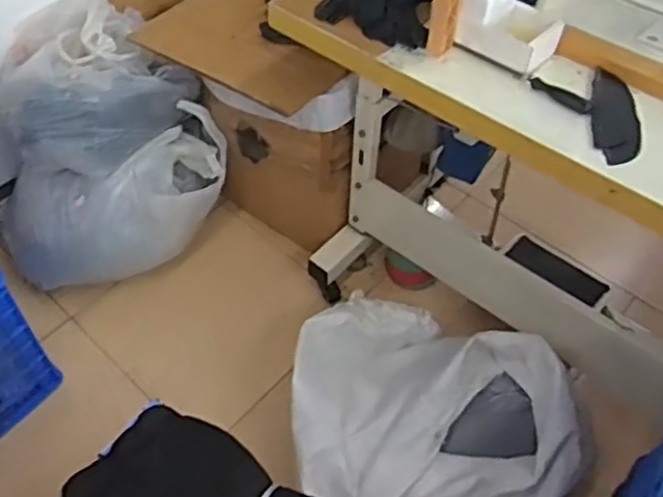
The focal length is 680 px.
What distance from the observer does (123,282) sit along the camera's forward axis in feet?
5.733

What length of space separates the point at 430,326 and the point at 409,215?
0.247 metres

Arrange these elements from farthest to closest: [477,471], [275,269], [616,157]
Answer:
[275,269], [477,471], [616,157]

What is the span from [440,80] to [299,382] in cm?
64.3

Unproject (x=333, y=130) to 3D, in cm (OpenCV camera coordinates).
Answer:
(0.3, -25.9, 146.6)

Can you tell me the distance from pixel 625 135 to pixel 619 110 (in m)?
0.064

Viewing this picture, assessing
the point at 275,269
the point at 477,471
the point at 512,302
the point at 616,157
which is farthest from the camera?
the point at 275,269

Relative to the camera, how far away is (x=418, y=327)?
1508 millimetres

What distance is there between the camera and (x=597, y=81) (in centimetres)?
106.2

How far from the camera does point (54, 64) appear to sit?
4.813 feet

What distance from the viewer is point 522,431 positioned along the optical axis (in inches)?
54.70

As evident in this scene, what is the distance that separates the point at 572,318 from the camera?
139.6 cm

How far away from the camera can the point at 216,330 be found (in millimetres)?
1639

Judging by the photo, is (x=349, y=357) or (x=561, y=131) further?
(x=349, y=357)

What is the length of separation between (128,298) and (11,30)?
69.5cm

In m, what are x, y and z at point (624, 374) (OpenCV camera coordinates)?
(0.572, 0.240, 1.396)

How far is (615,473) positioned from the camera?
1.421m

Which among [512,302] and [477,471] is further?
[512,302]

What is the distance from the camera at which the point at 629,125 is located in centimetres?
99.2

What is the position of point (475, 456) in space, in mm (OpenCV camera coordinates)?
(276, 395, 1380)

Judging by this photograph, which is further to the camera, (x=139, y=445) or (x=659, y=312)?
(x=659, y=312)

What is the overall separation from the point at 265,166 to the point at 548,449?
2.768 feet

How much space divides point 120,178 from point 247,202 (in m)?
0.368
